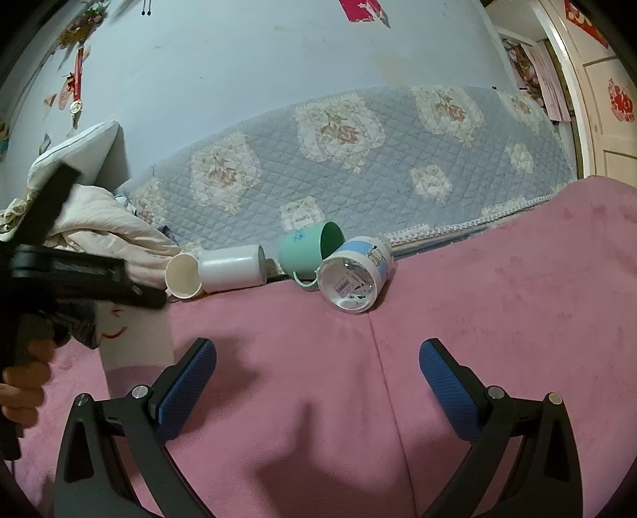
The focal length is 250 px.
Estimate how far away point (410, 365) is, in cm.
19.2
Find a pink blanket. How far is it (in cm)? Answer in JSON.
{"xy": [317, 416], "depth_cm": 16.1}
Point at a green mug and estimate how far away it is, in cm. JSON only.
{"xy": [303, 249], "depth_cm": 36.1}
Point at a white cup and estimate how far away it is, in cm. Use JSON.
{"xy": [239, 267], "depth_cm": 39.4}
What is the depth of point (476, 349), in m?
0.157
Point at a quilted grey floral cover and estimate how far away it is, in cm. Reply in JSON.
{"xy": [408, 164], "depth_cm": 47.0}
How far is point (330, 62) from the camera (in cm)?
48.7
